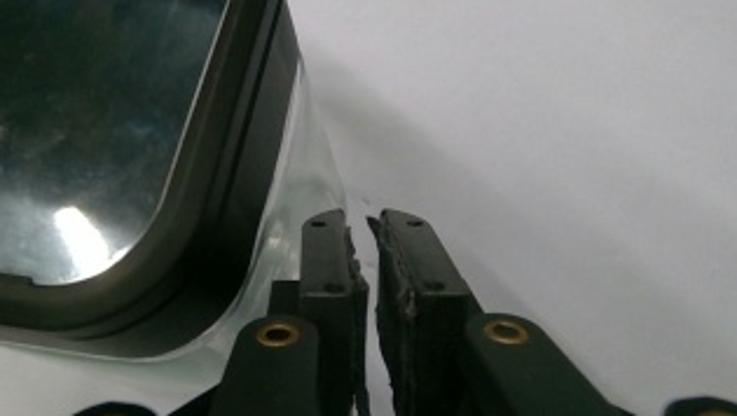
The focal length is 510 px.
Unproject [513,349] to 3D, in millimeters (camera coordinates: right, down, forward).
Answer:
(18, 18, 66)

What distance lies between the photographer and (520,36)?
0.182m

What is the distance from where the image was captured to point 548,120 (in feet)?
0.542

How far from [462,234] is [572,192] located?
0.034m

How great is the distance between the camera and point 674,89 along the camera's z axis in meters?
0.165

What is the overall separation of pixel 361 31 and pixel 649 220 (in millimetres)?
114

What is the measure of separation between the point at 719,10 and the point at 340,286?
17.4cm

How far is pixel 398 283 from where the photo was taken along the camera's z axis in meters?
0.080

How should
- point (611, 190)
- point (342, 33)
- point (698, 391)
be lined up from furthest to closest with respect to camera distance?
point (342, 33) > point (611, 190) > point (698, 391)

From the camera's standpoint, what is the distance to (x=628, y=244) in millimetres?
145

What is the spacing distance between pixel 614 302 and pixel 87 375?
14.8cm

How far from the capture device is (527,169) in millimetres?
158

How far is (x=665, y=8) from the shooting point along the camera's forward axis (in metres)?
0.181

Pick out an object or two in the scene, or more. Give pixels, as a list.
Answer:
- dark-rimmed square lid (47, 113)

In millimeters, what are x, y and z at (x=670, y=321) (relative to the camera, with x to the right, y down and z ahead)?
(75, 29, 135)

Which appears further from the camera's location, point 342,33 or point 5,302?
point 342,33

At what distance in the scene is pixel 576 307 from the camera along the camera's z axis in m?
0.138
